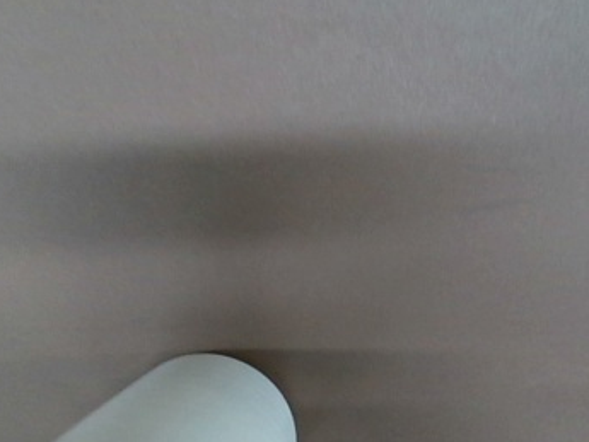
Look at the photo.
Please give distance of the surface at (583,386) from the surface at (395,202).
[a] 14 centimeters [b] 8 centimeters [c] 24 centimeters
[b]

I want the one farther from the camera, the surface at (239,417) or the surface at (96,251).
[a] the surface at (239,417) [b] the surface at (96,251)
[b]

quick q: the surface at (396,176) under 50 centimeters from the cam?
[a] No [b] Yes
[b]

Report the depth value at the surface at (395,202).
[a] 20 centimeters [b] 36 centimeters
[a]

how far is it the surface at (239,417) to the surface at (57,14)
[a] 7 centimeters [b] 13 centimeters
[b]

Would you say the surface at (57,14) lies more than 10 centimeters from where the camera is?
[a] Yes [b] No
[a]

